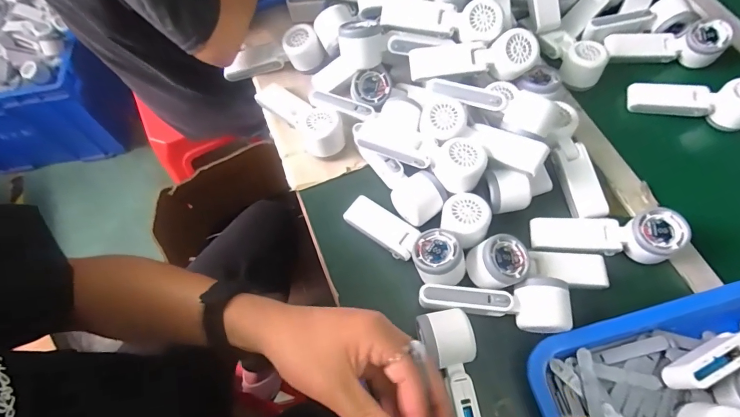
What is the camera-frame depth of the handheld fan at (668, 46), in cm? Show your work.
Opposite edges: (609, 57), (732, 38)
Real size across the line of sight ~ 19.5 cm
Size in the image = sqrt((732 - 609)**2 + (57 - 38)**2) = 124 px
Focal length ~ 390 px
Depth = focal length * real size / size in the image = 390 * 19.5 / 124 = 61.3 cm
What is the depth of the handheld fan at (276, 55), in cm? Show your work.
Opposite edges: (226, 79), (317, 37)
Real size across the line of sight ~ 16.5 cm
Size in the image = sqrt((317 - 226)**2 + (79 - 37)**2) = 100 px
Depth = focal length * real size / size in the image = 390 * 16.5 / 100 = 64.3 cm
